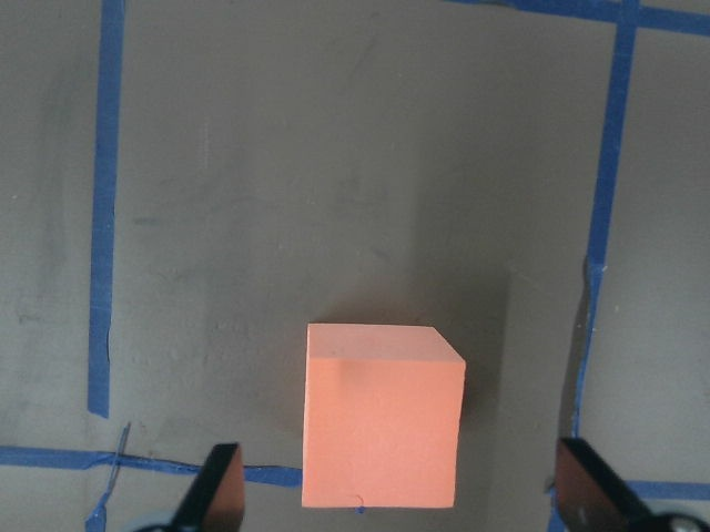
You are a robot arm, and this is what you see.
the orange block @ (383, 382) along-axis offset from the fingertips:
0.035 metres.
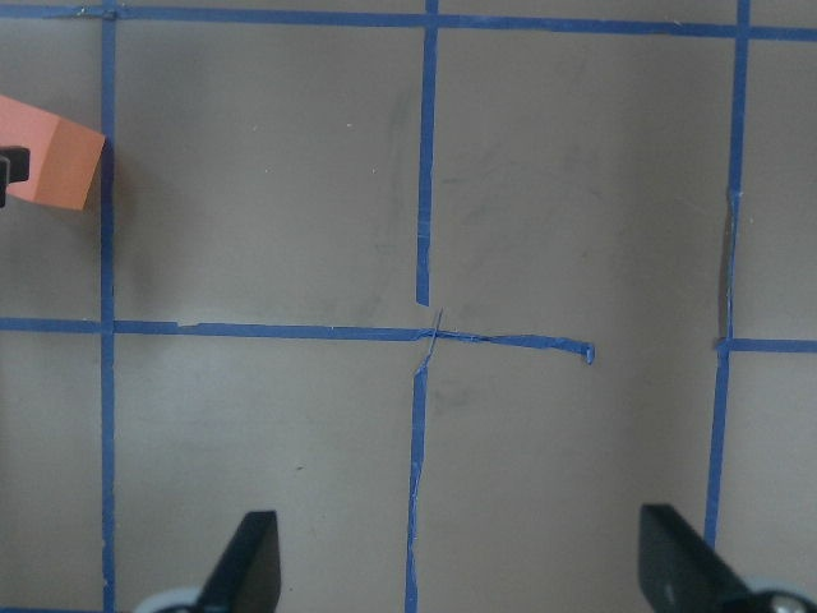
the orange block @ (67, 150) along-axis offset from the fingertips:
0.260 metres.
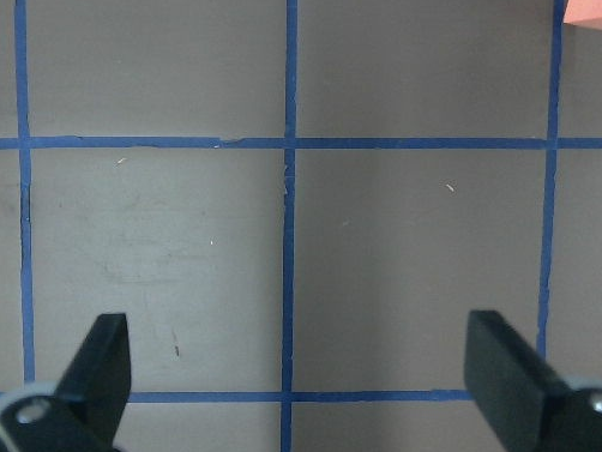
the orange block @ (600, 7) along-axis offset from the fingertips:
0.296 metres.
